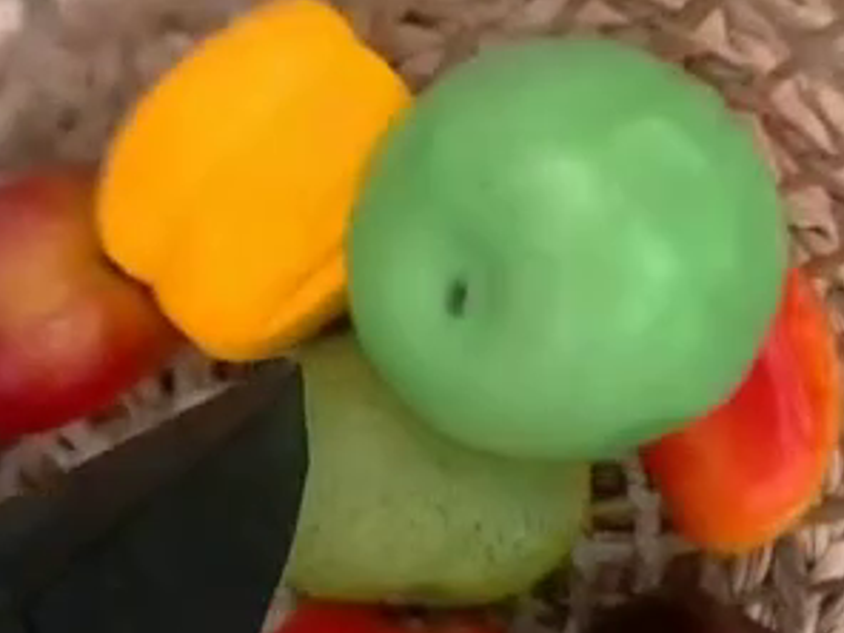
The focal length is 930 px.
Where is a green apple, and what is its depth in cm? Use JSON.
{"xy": [565, 243], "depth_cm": 15.8}
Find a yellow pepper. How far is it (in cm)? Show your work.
Pixel: (246, 206)
Edges: (149, 290), (386, 64)
Apparent size = √((386 - 149)² + (290 - 64)²) = 327 px
True size ≈ 7.3 cm
Depth = focal length · true size / apparent size = 930 · 7.3 / 327 = 20.8 cm
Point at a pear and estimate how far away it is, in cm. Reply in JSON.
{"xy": [409, 514], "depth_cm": 20.1}
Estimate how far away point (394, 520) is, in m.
0.20
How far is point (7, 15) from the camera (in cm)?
21.2
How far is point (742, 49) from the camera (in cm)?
24.1
